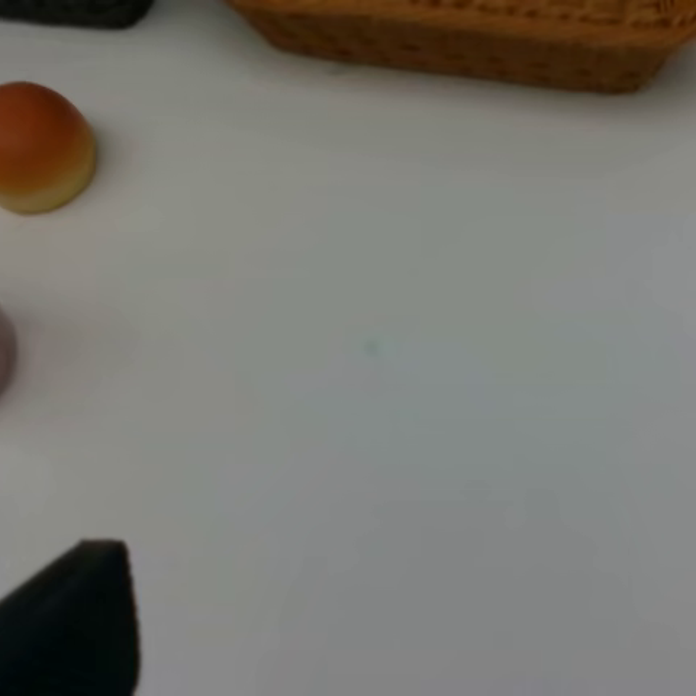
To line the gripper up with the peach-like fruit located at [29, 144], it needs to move 20.2 cm left.
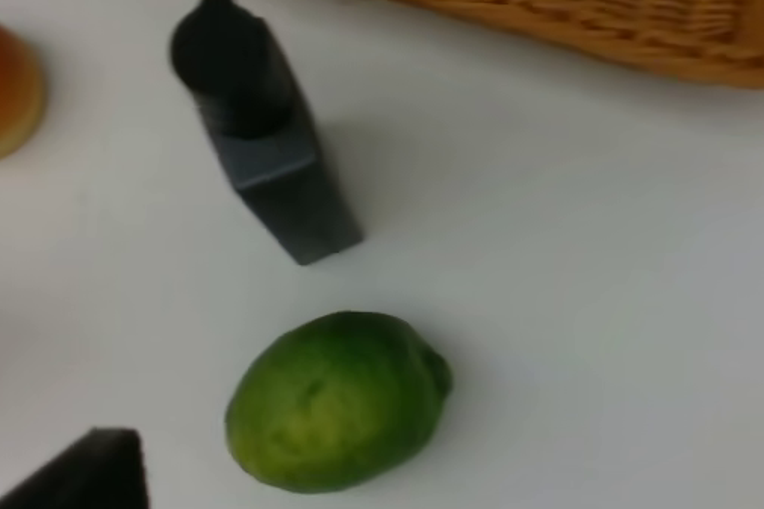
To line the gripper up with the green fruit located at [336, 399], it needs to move 3.9 cm left.
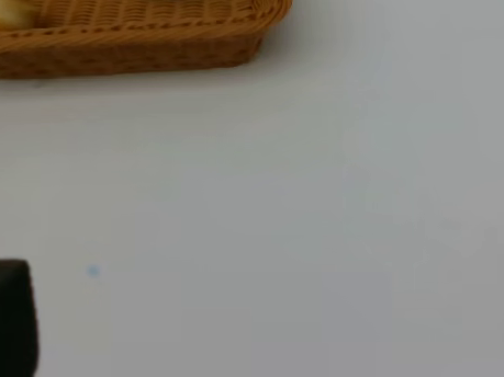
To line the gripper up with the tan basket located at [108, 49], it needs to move 11.2 cm left.
